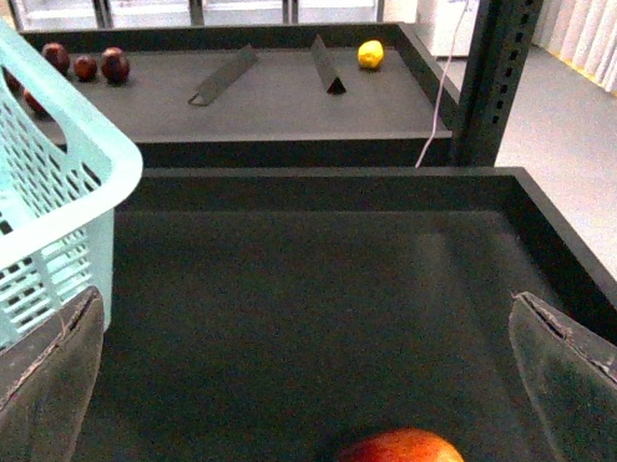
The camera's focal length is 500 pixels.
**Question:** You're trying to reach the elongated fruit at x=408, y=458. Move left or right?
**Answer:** Right

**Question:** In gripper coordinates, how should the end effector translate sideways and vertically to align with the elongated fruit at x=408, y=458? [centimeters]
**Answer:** 11.2 cm to the right, then 33.3 cm down

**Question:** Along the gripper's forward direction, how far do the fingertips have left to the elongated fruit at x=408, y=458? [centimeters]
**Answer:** 17.6 cm

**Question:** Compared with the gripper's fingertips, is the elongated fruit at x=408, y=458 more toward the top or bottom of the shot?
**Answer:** Bottom

